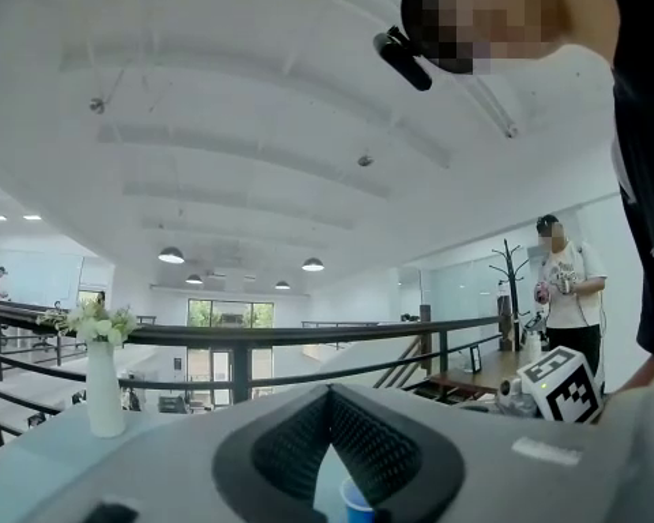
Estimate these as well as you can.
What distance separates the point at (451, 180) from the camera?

11.5 feet

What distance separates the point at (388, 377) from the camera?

9.7 feet

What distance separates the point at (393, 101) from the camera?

7.7 feet

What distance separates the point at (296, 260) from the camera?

21.8 feet

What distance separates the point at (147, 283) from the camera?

17.6 feet

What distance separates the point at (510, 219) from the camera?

8.7 feet

